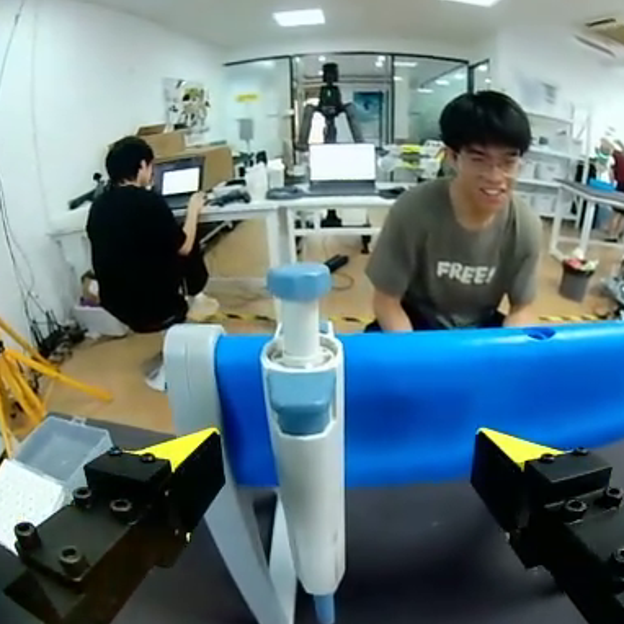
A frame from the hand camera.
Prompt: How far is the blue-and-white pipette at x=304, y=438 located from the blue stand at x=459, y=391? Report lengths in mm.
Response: ~64 mm

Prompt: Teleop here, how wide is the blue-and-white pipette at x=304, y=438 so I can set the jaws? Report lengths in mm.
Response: About 22 mm.

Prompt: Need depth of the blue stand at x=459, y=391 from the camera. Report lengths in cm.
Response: Looks like 12.6 cm.

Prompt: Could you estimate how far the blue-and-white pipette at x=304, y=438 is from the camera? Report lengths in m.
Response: It's 0.095 m away.

